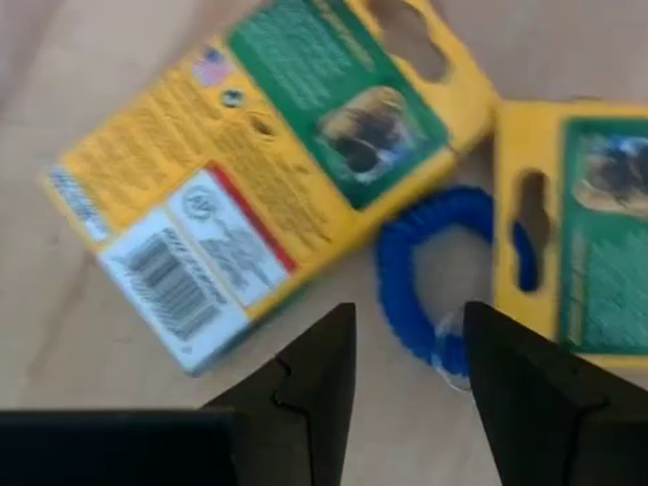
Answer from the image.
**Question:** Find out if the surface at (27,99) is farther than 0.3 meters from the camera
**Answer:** no

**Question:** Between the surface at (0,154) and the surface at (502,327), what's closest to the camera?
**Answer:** surface at (502,327)

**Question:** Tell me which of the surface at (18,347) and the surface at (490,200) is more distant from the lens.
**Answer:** surface at (18,347)

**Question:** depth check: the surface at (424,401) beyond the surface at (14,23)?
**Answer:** no

